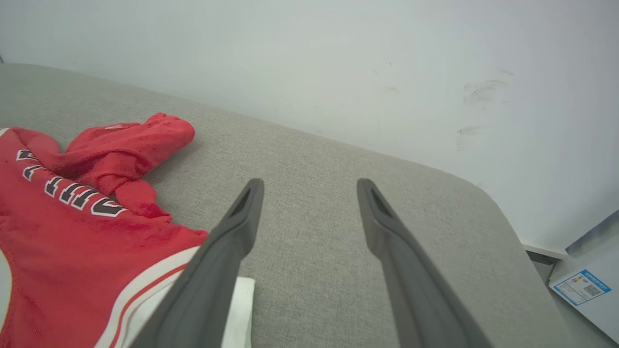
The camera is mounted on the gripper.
1. Give me the depth of the garment at x=72, y=212.
7.5 inches
2. How much further from the camera does the spot at pixel x=515, y=194 appear to be than the spot at pixel x=189, y=152?
12.4 inches
3. Compute the norm of the vector from the garment at x=72, y=212 to the spot at pixel x=270, y=313.
7.3 inches
4. Estimate how far the spot at pixel x=379, y=16 lies from the spot at pixel x=515, y=194 in the physical scene.
23.5 inches
5. Answer this for the image: the spot at pixel x=529, y=268 closer to the camera than the spot at pixel x=298, y=34?
Yes
6. Which of the spot at pixel x=270, y=313 and the spot at pixel x=379, y=16 is the camera farther from?
The spot at pixel x=379, y=16
